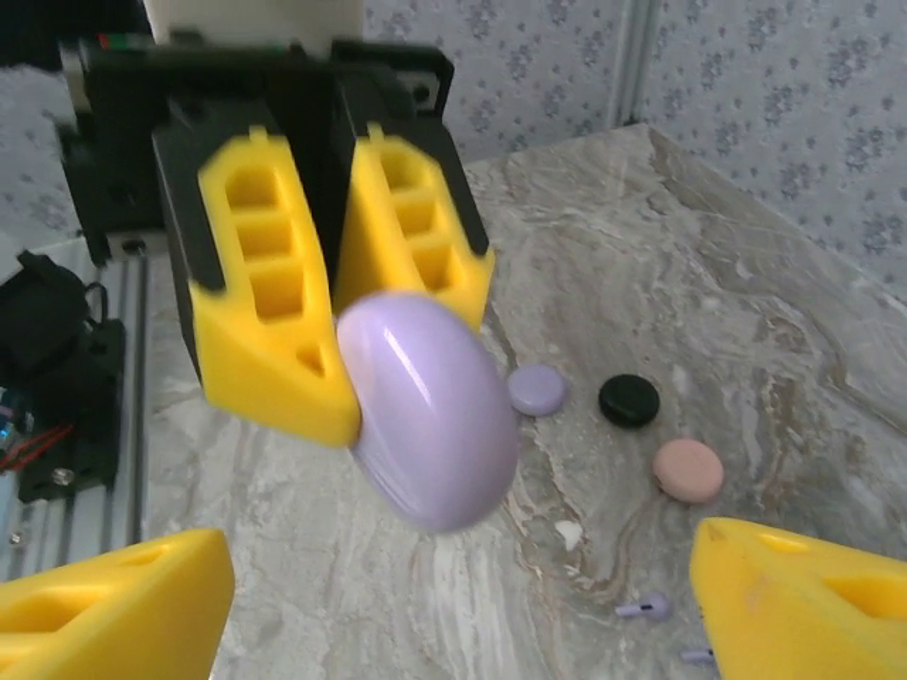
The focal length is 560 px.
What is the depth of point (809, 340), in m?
0.51
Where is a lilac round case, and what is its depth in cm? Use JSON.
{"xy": [435, 446], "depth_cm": 8.3}
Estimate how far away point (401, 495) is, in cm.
8.9
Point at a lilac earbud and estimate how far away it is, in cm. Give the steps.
Pixel: (656, 608)
Opposite edges: (627, 603), (672, 608)
Span in the image = √((672 − 627)² + (608 − 603)²) = 45 px
Real span ≈ 2.8 cm
Distance = focal length × real span ÷ span in the image = 560 × 2.8 ÷ 45 = 34.8 cm
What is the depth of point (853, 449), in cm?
42.7
